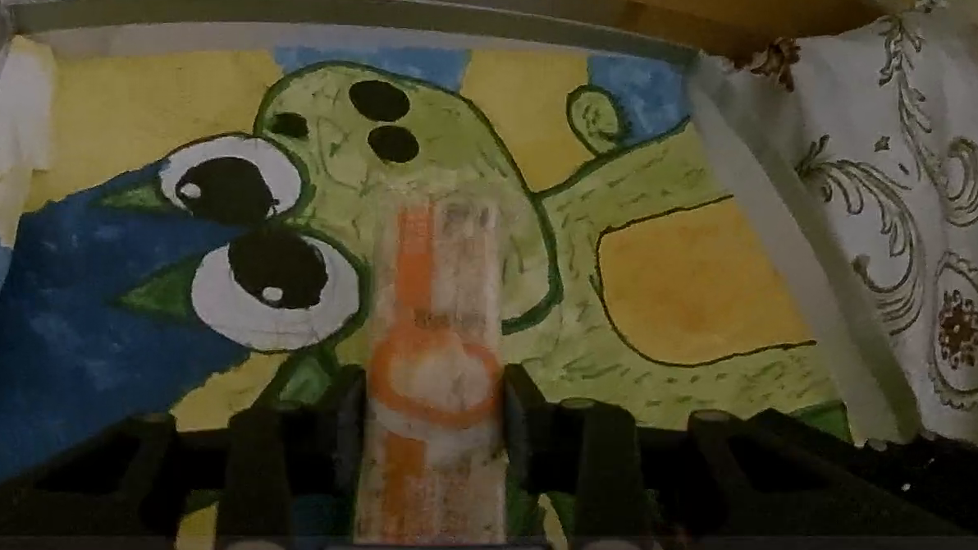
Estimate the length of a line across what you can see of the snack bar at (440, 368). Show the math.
Physical size ≈ 3.4 cm
Endpoints: (365, 368), (503, 368)
Size in pixels = 503 − 365 = 138 px
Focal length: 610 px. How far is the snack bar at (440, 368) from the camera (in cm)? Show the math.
Depth = focal length × physical size ÷ size in pixels = 610 × 3.4 ÷ 138 = 15.0 cm
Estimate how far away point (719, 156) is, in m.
0.303
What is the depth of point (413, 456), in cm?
13.5
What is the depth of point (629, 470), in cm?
7.9
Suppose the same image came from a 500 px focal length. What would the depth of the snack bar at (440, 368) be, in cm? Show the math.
Depth = focal length × physical size ÷ size in pixels = 500 × 3.4 ÷ 138 = 12.3 cm
